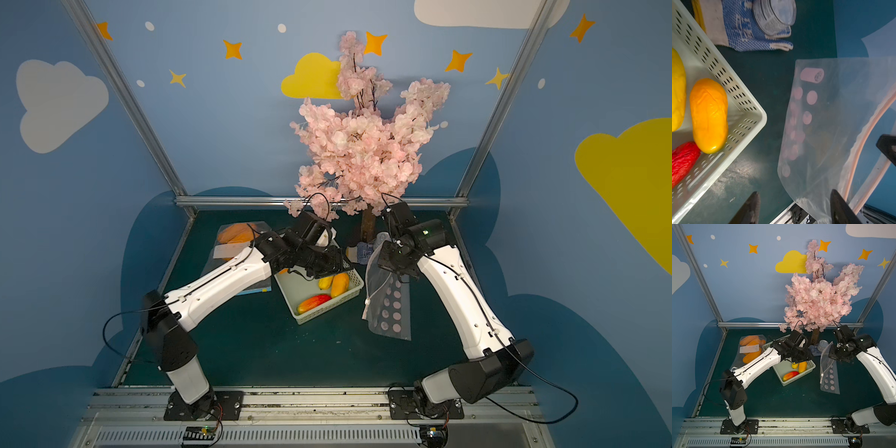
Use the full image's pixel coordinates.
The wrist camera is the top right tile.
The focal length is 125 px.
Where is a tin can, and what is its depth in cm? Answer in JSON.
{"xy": [775, 15], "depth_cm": 24.0}
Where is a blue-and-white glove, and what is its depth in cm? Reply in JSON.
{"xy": [745, 29], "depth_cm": 26.1}
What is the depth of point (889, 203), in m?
0.559
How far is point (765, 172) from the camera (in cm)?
33.3
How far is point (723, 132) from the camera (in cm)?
21.1
